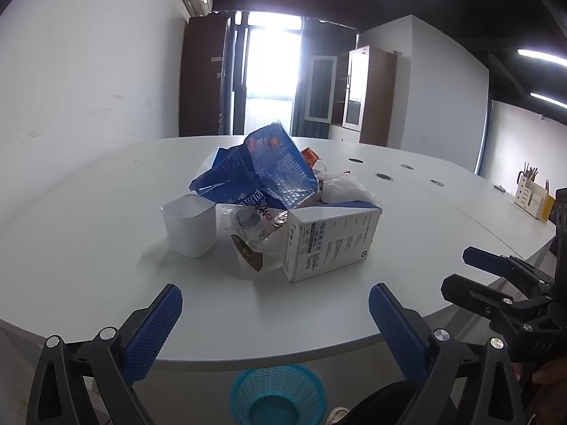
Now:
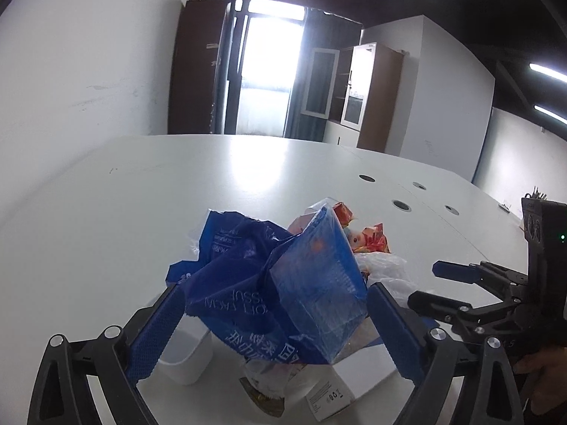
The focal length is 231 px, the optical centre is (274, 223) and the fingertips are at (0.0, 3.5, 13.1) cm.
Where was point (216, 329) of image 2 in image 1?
[218, 197]
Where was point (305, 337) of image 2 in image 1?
[270, 191]
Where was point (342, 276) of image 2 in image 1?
[294, 164]
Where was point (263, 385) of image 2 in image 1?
[246, 236]
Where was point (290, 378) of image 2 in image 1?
[265, 235]
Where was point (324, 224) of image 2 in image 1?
[275, 126]
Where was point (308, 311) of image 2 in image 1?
[271, 176]
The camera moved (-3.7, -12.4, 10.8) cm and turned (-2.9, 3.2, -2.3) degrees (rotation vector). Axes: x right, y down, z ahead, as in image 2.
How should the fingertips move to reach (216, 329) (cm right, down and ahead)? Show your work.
In image 1: (218, 197)
Lens distortion: too large to triangulate
Depth ≈ 15.0 cm
Right of the camera ≈ -4.2 cm
Down from the camera ≈ 7.6 cm
Offset = (right, down, depth) − fingertips = (-4.2, 7.6, 15.0) − (0.0, 3.5, 13.1) = (-4.2, 4.1, 1.9) cm
Between the fingers? no
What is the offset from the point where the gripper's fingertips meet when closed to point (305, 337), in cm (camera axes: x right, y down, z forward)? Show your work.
In image 1: (270, 191)
Lens distortion: too large to triangulate
Depth ≈ 13.9 cm
Right of the camera ≈ 2.0 cm
Down from the camera ≈ 7.6 cm
Offset = (right, down, depth) − fingertips = (2.0, 7.6, 13.9) − (0.0, 3.5, 13.1) = (2.0, 4.1, 0.8) cm
Between the fingers? no
